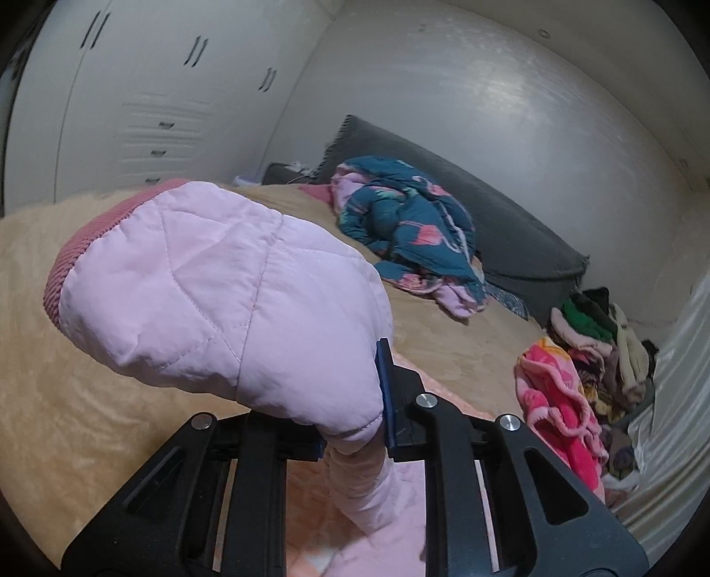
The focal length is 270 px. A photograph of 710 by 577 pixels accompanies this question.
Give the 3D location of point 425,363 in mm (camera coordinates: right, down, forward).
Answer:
(183, 210, 670)

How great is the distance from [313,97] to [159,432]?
8.817 ft

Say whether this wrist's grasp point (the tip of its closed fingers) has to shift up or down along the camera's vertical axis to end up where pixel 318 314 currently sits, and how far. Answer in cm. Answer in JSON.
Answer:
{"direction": "up", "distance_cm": 2.5}

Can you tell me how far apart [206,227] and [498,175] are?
220.3 cm

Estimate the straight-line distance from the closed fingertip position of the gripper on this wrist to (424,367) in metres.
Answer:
0.579

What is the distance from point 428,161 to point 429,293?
1.215 metres

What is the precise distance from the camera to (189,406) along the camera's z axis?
304 millimetres

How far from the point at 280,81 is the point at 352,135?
38.33 inches

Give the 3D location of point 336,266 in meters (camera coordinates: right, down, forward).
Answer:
(-0.007, -0.006, 0.102)

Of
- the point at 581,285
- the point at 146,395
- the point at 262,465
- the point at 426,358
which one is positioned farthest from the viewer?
the point at 581,285

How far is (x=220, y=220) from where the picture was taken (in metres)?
0.090

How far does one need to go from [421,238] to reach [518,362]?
635mm

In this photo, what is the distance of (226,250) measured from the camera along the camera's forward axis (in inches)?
3.19

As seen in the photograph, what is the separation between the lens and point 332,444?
2.80 inches

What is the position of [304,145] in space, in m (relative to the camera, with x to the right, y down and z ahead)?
(-0.462, -1.266, 2.272)

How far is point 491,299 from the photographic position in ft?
5.083

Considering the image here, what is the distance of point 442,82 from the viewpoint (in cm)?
171.1

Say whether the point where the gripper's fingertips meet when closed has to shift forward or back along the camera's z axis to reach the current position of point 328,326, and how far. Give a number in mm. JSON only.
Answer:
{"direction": "back", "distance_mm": 50}

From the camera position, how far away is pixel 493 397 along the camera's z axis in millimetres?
664

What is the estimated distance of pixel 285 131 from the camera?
2.301 m

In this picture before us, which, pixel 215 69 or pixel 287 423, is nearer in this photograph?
pixel 287 423

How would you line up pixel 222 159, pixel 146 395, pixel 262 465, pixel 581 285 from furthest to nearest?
pixel 222 159, pixel 581 285, pixel 146 395, pixel 262 465

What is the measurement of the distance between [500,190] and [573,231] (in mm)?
715

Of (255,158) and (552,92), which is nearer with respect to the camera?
(552,92)

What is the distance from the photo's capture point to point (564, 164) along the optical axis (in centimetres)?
153.6

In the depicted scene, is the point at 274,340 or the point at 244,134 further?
the point at 244,134

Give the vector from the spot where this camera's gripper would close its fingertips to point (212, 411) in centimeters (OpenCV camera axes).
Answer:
(-20.0, 14.7, 18.7)
